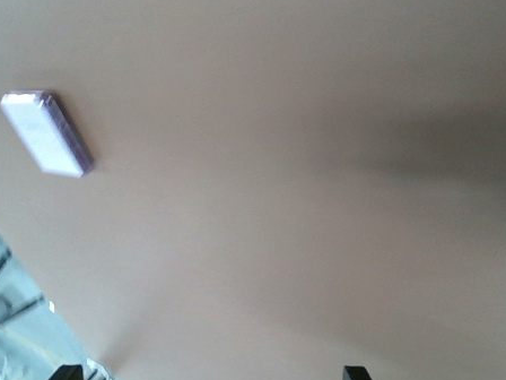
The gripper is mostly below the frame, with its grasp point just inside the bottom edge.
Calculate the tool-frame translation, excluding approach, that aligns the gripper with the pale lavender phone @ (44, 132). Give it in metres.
0.181 m to the left, 0.114 m up.
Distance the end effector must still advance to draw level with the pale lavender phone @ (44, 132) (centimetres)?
26.7 cm.
